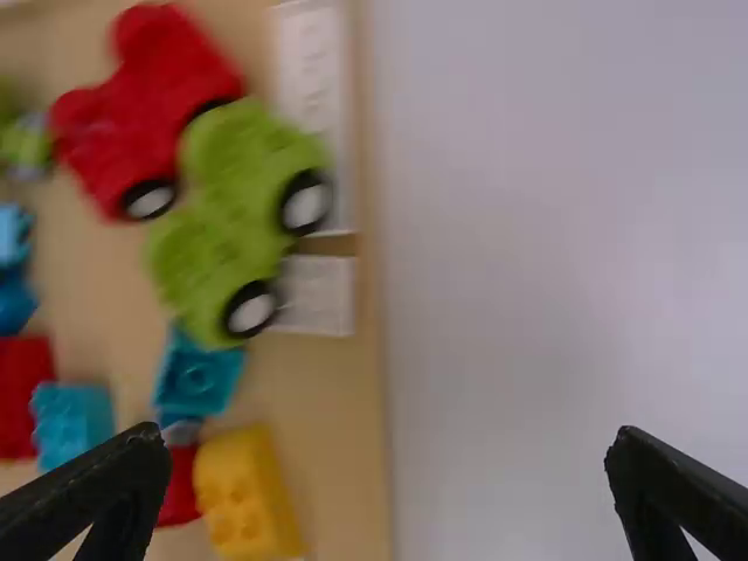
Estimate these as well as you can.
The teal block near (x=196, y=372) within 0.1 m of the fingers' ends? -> No.
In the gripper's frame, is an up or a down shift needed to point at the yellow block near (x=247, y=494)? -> Down.
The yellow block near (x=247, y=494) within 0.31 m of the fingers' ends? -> Yes.
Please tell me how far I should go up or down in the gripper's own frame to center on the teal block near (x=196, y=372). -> Down by 0.052 m.
